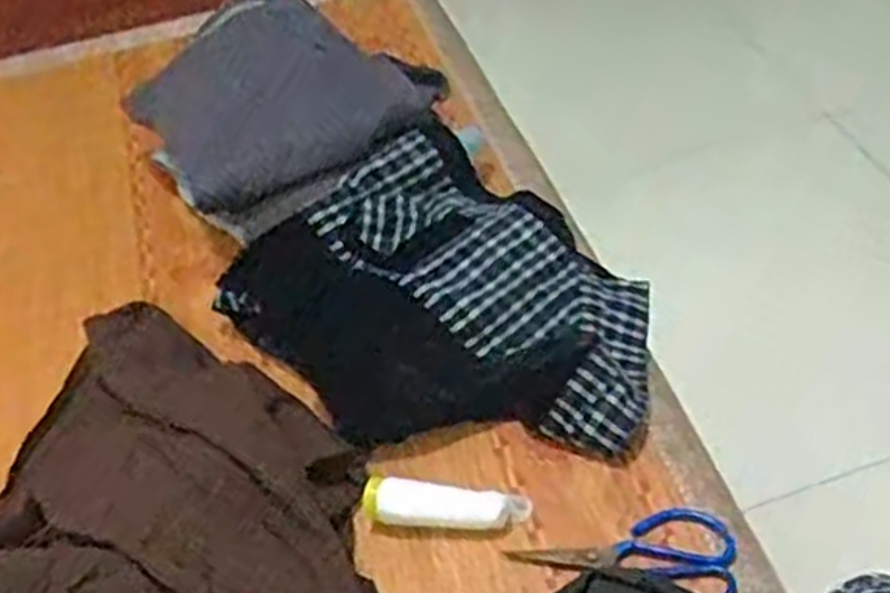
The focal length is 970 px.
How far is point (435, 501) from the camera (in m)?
0.825
